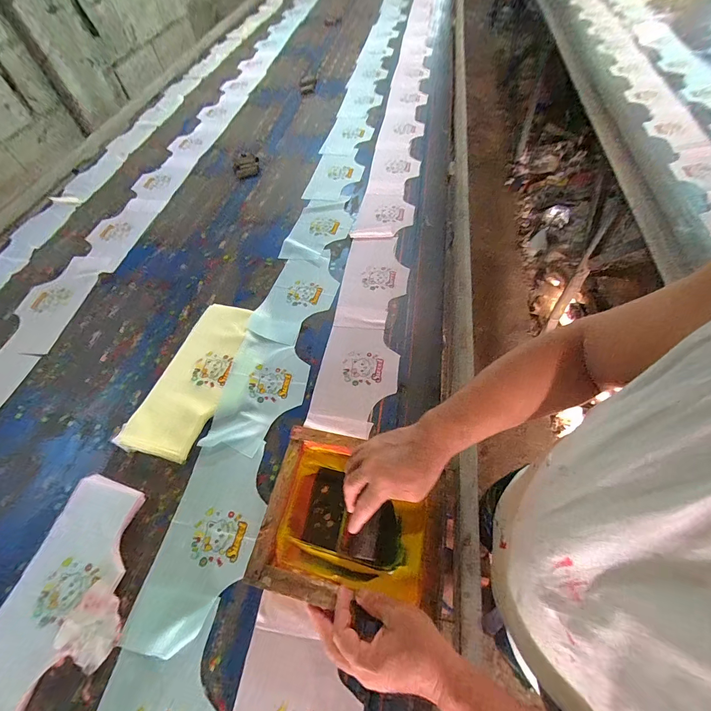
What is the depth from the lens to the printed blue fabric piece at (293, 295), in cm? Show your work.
Opposite edges: (321, 256), (267, 339)
True span parallel to the image plane ≈ 22.8 cm
Span in the image = √((321 − 267)² + (339 − 256)²) = 99 px
Focal length ≈ 340 px
Distance = focal length × true span / span in the image = 340 × 22.8 / 99 = 78.3 cm
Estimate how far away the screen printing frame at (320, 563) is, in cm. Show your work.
Opposite edges: (267, 502), (443, 559)
True span parallel to the image plane ≈ 27.7 cm
Span in the image = √((443 − 267)² + (559 − 502)²) = 185 px
Distance = focal length × true span / span in the image = 340 × 27.7 / 185 = 50.9 cm
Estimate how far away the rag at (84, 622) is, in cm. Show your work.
Opposite edges: (110, 585), (59, 656)
True span parallel to the image plane ≈ 11.6 cm
Span in the image = √((110 − 59)² + (656 − 585)²) = 87 px
Distance = focal length × true span / span in the image = 340 × 11.6 / 87 = 45.3 cm
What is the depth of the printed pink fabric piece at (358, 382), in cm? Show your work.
Opposite edges: (372, 329), (343, 435)
True span parallel to the image plane ≈ 21.8 cm
Span in the image = √((372 − 343)² + (435 − 329)²) = 110 px
Distance = focal length × true span / span in the image = 340 × 21.8 / 110 = 67.4 cm
